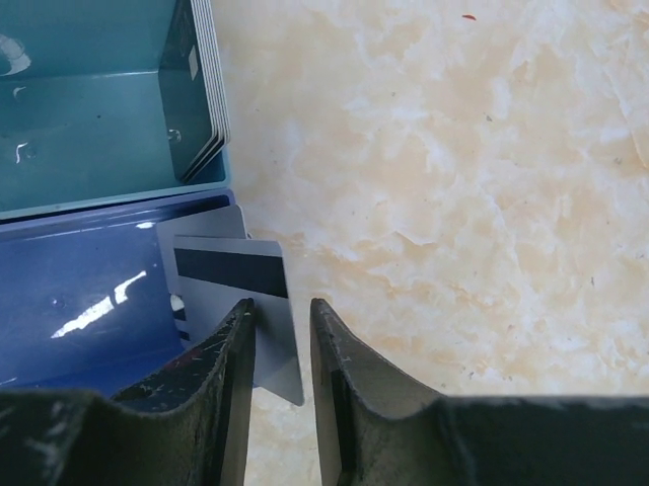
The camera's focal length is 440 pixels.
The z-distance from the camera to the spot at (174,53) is 7 in.
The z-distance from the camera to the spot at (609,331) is 12 in.
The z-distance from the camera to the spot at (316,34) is 9 in.
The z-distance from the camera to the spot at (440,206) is 10 in.
